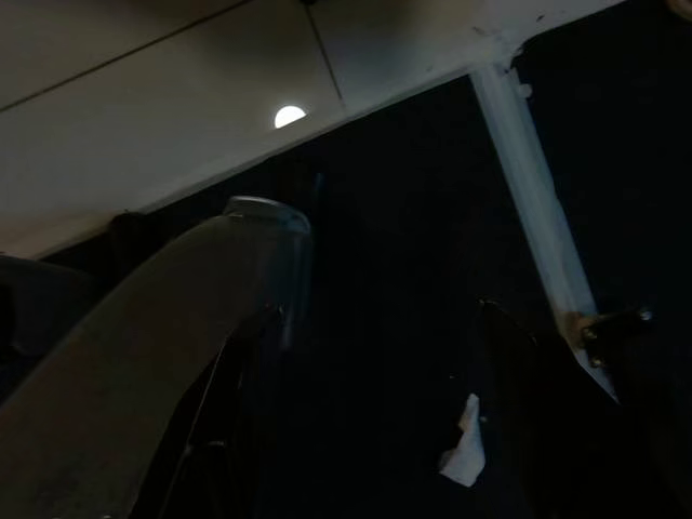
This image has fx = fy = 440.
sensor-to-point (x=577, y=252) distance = 0.614 metres.
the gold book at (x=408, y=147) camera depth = Not found.
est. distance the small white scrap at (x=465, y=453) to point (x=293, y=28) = 0.663 metres.
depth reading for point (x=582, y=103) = 0.611 metres.
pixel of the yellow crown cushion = Not visible.
